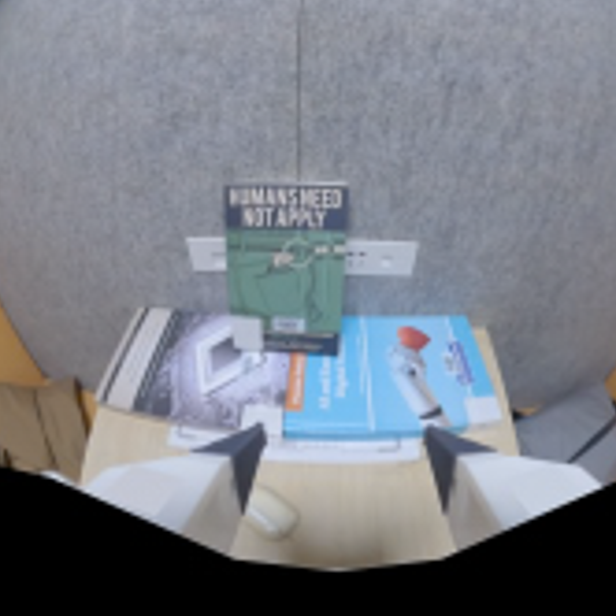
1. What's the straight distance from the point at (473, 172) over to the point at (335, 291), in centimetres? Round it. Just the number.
21
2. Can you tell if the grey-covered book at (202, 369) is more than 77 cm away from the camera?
no
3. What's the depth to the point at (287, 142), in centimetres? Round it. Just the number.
31
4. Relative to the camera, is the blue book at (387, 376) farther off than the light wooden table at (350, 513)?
yes
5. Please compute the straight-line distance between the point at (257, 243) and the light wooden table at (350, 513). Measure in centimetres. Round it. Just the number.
31
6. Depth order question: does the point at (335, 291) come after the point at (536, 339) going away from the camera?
no
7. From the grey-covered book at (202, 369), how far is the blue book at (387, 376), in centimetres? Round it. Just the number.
23
